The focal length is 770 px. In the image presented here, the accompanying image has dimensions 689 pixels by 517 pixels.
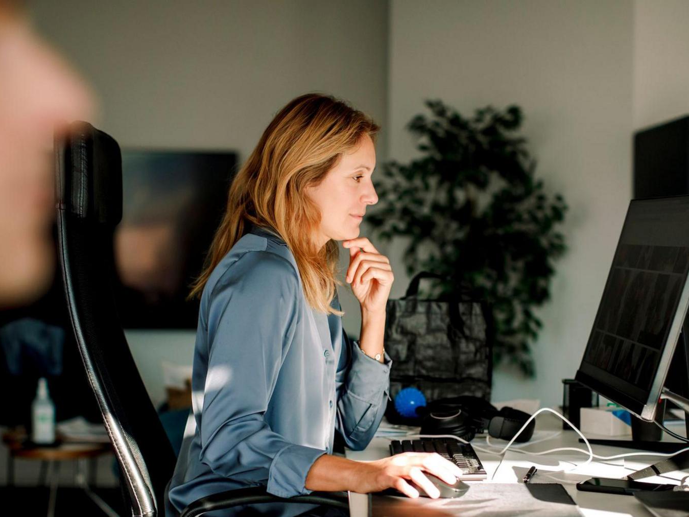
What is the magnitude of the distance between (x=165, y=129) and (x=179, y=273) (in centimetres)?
77

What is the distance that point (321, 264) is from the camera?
145 cm

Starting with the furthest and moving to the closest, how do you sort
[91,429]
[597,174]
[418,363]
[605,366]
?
1. [597,174]
2. [91,429]
3. [418,363]
4. [605,366]

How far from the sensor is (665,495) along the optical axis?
1088mm

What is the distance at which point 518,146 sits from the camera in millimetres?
3566

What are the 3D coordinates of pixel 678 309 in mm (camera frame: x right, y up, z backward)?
(469, -72, -1115)

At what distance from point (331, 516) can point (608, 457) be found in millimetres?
521

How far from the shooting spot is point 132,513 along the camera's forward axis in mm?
1169

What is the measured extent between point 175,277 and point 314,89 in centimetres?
124

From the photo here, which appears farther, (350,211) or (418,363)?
(418,363)

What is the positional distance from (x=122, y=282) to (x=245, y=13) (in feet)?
5.16

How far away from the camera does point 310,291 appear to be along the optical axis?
1.38m

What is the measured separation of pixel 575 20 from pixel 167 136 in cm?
209

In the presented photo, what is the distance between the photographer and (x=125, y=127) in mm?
4048

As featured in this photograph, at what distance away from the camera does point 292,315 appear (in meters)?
1.28

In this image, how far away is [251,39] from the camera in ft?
13.4

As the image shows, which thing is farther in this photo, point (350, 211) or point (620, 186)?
point (620, 186)

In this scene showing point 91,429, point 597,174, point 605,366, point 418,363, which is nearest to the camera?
point 605,366

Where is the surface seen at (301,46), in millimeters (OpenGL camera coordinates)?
(-232, 1129, -4107)

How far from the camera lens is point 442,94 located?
3768 mm

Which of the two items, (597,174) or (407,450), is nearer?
(407,450)

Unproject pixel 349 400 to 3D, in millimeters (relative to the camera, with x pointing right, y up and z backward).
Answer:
(9, -286, -1558)

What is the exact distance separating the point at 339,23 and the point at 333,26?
4 centimetres
